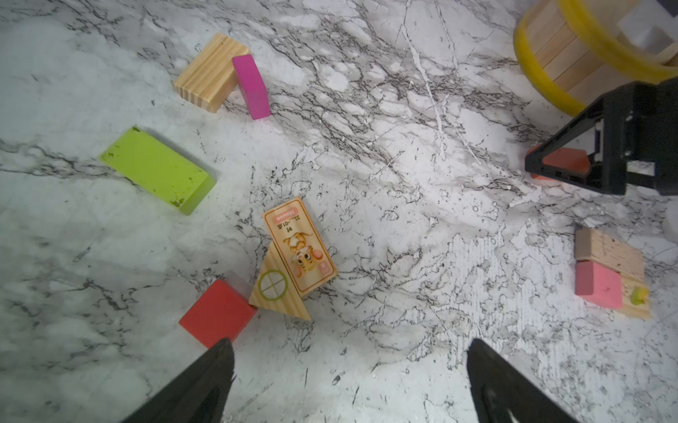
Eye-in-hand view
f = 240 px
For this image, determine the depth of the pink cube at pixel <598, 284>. 20.4 cm
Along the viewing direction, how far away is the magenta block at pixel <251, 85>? 17.1 cm
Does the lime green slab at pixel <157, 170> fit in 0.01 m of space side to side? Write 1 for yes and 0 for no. 0
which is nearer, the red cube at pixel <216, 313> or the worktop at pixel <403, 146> The red cube
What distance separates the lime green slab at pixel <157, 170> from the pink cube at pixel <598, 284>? 35.6 cm
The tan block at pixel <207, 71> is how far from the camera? 18.5 cm
